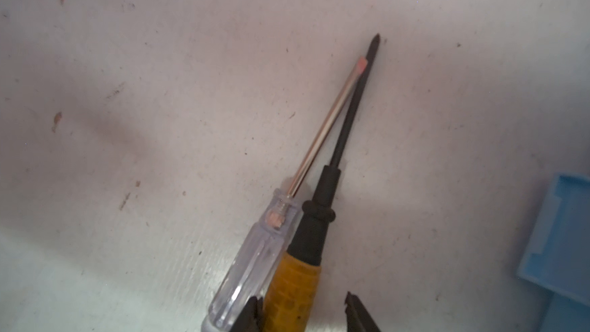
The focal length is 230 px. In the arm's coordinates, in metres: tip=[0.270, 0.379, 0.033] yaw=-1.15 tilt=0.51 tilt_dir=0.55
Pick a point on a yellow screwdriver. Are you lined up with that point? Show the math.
Yellow screwdriver: pixel (293, 279)
Going straight down, the gripper lands at: (297, 308)
Error right in the image ~ -0.002 m
Error up in the image ~ 0.011 m
Image right, in the arm's axes = (cos(yaw), sin(yaw)) = (cos(-1.15), sin(-1.15)) = (0.408, -0.913)
Image up, in the arm's axes = (-sin(yaw), cos(yaw)) = (0.913, 0.408)
Move = error right * image right + error up * image up = -0.002 * (0.408, -0.913) + 0.011 * (0.913, 0.408) = (0.009, 0.006) m
New position = tip + move = (0.270, 0.379) + (0.009, 0.006) = (0.279, 0.385) m
Distance to move = sqrt(0.009**2 + 0.006**2) = 0.011 m
Lined up (within 0.02 m)? 0.011 < 0.02, so yes
